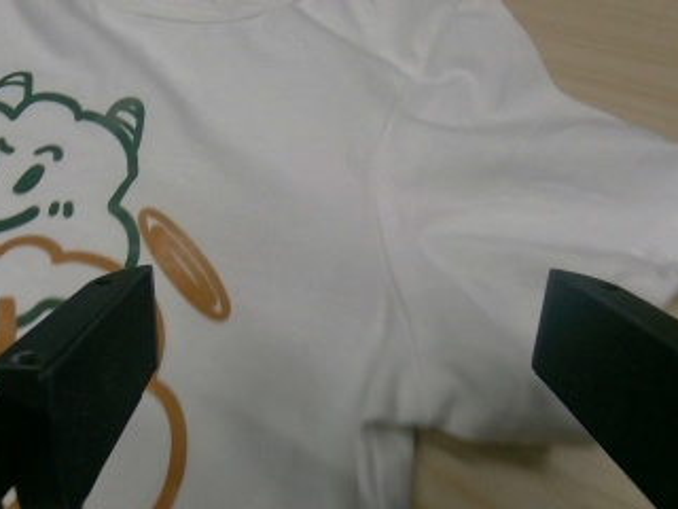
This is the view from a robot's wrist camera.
I'm trying to figure out if the spot at (414, 24) or the spot at (460, 312) is closer to the camera. Which? The spot at (460, 312), by the look of it.
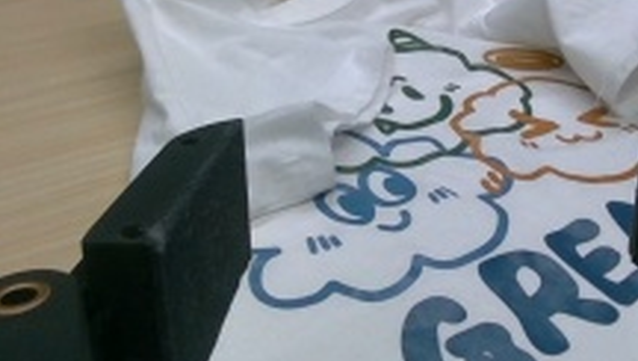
I'm trying to figure out if the spot at (31, 232) or the spot at (252, 51) is closer to the camera. Which? The spot at (31, 232), by the look of it.
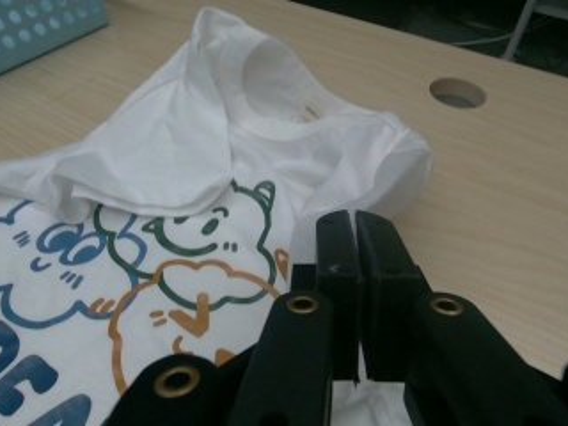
I'm trying to figure out if the spot at (368, 350) or the spot at (531, 228) is closer to the camera. Which? The spot at (368, 350), by the look of it.
